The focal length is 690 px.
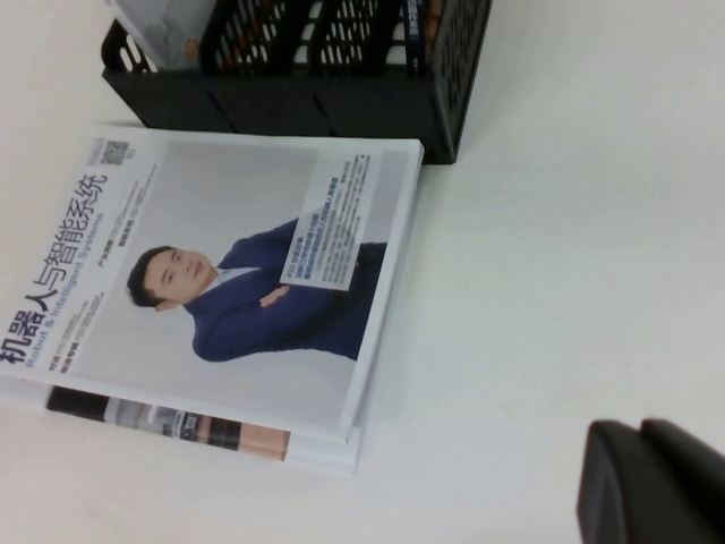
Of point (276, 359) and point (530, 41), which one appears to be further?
point (530, 41)

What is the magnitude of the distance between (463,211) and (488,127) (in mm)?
69

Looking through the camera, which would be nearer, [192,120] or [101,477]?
[101,477]

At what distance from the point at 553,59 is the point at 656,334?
21.9 centimetres

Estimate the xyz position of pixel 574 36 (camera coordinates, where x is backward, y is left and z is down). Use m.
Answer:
(-0.506, -0.156, -0.182)

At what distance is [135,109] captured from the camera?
0.531m

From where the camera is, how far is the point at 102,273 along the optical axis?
515 mm

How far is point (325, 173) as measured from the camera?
0.489 m

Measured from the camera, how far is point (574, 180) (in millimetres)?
459

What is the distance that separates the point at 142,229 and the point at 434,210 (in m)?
0.222

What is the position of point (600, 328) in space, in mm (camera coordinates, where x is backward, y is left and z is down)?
(-415, -145, 25)

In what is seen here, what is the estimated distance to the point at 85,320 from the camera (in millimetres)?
500

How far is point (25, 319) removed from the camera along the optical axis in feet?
1.691

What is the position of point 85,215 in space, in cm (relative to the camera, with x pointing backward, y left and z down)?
(-54.3, 21.6, -5.6)

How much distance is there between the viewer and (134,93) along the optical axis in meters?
0.506

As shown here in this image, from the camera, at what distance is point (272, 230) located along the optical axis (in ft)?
1.597

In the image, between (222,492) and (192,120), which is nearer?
(222,492)

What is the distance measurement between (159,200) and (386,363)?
225 millimetres

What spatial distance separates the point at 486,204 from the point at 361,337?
0.419 feet

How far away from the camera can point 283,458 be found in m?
0.431

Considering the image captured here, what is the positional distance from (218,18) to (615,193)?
12.08 inches
